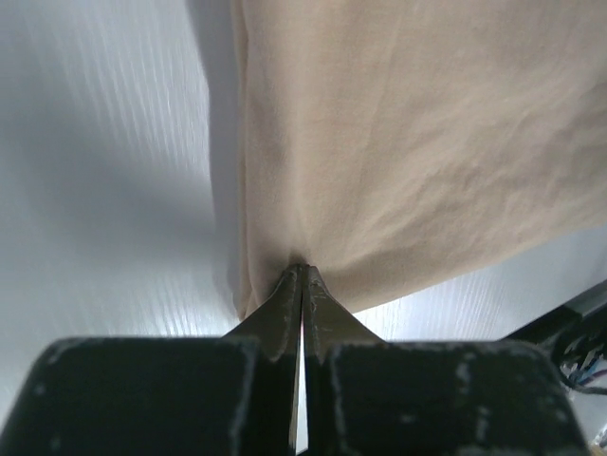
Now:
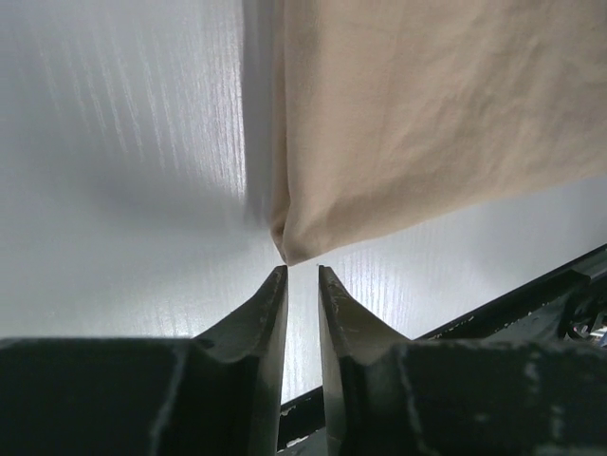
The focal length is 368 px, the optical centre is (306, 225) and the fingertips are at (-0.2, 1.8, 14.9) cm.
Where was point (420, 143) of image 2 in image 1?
[397, 222]
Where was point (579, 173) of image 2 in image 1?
[575, 229]
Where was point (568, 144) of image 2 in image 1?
[565, 208]
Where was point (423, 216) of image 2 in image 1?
[398, 292]
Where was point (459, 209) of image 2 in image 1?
[442, 284]
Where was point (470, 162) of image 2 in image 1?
[451, 236]
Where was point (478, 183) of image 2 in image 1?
[461, 255]
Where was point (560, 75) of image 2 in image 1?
[548, 143]
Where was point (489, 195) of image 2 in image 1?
[475, 265]
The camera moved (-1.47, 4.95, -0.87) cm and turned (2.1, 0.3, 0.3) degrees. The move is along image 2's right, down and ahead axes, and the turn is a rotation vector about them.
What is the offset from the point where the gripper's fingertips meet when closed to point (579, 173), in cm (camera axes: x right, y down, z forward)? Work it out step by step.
In image 1: (575, 229)
Lens distortion: small
Corrected for the turn = (575, 229) rotated by (-2.1, -0.3, -0.3) degrees = (572, 241)
Shift in y = 241 - 173 = 68 px
Pixels from centre = 241 - 225 = 16 px
Depth = (focal length * move down - pixels from centre * move ahead) / shift = (368 * 4.95 - 16 * (-0.87)) / 68 = (1821.6 - (-13.92)) / 68 = 1835.52 / 68 = 27.0 cm
Right of the camera ~ 20.3 cm
Down from the camera ~ -3.8 cm
From the fingertips = (right, down, depth) - fingertips = (20.3, -3.8, 27.0) - (-0.2, 1.8, 14.9) = (20.5, -5.6, 12.1) cm
Between the fingers? no
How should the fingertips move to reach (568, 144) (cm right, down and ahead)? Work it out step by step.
In image 1: (565, 208)
Lens distortion: small
Corrected for the turn = (565, 208) rotated by (-2.1, -0.3, -0.3) degrees = (562, 220)
Shift in y = 220 - 144 = 76 px
Pixels from centre = 220 - 225 = -5 px
Depth = (focal length * move down - pixels from centre * move ahead) / shift = (368 * 4.95 - (-5) * (-0.87)) / 76 = (1821.6 - 4.35) / 76 = 1817.25 / 76 = 23.9 cm
Right of the camera ~ 17.2 cm
Down from the camera ~ -5.2 cm
From the fingertips = (right, down, depth) - fingertips = (17.2, -5.2, 23.9) - (-0.2, 1.8, 14.9) = (17.4, -7.0, 9.0) cm
Between the fingers? no
